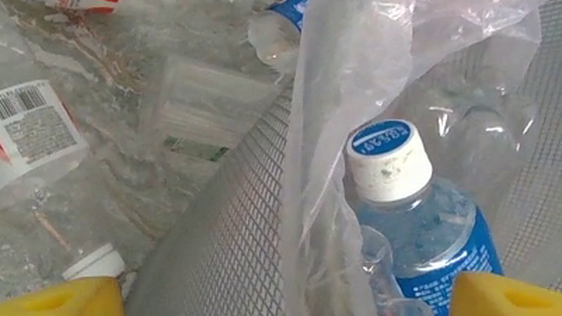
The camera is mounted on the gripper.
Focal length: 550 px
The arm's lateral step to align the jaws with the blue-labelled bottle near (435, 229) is 6.0 cm right.
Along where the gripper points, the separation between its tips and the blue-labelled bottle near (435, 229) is 10.5 cm.
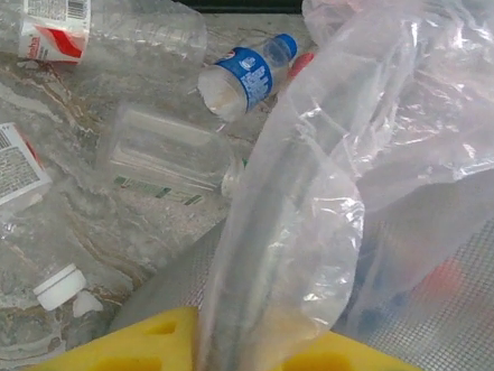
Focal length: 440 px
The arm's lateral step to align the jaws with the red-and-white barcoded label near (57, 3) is 12.1 cm left.
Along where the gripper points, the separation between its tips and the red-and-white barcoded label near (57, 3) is 28.2 cm.
